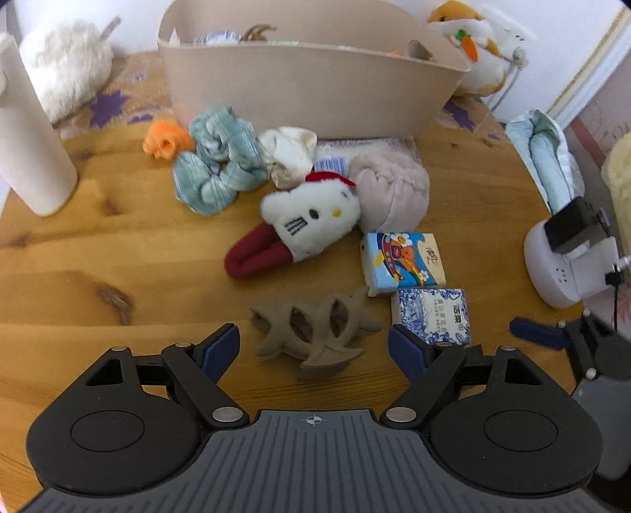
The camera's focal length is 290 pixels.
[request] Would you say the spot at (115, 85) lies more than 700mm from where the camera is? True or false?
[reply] false
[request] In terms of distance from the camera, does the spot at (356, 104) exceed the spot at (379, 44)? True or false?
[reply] false
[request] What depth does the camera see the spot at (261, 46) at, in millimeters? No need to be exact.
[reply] 160mm, roughly.
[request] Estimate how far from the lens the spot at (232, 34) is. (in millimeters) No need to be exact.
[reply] Looks like 258mm.
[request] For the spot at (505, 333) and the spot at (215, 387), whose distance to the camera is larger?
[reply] The spot at (505, 333) is the more distant one.
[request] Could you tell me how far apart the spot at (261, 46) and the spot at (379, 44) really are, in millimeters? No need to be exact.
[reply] Around 272mm, point to point.
